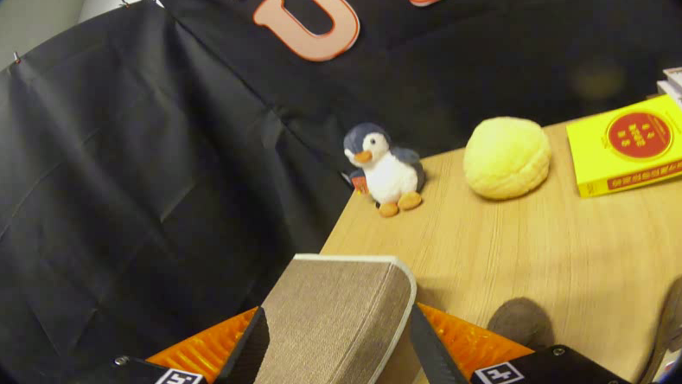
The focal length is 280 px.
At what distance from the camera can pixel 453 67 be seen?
584mm

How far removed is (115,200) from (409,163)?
83.0cm

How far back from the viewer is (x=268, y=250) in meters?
0.957

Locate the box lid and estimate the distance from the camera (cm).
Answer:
(330,343), 25.0 cm

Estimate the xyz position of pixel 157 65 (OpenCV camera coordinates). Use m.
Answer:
(-0.668, -0.534, 0.779)

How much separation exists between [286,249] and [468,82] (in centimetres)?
88.4

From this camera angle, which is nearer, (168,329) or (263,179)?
(168,329)

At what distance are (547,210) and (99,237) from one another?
107.4cm

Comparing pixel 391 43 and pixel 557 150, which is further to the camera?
pixel 391 43

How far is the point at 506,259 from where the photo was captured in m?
0.382

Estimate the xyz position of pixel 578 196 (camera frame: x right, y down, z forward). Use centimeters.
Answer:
(40.0, 0.8, 35.4)

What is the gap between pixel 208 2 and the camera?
0.718 metres

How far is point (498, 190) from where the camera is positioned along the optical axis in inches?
17.41

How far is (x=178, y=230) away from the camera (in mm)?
762

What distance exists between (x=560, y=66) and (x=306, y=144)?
905 mm

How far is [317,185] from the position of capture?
110.7cm

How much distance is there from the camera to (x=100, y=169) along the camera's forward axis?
0.639 m

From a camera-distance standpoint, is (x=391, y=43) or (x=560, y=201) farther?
(x=391, y=43)
